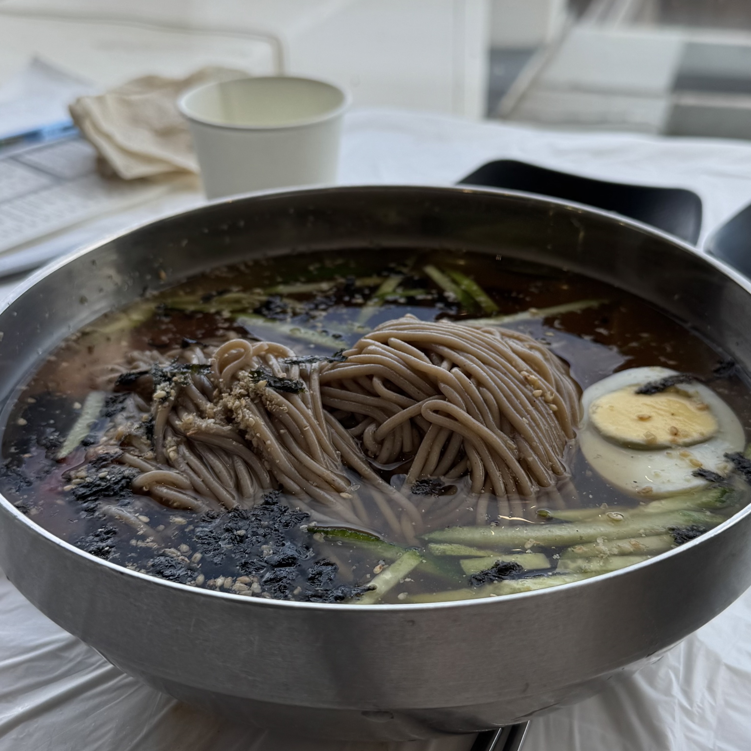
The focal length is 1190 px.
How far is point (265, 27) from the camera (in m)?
0.767
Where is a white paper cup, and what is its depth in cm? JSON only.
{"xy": [265, 132], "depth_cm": 48.8}
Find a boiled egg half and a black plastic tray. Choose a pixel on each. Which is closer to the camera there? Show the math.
Boiled egg half: pixel (656, 433), depth ≈ 35.6 cm
Black plastic tray: pixel (598, 195), depth ≈ 47.4 cm
Compare the depths: 35.6 < 47.4
Closer to the camera: boiled egg half
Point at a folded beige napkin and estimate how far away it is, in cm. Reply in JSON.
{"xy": [143, 124], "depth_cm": 58.6}
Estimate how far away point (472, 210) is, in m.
0.434
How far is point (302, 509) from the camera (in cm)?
33.2
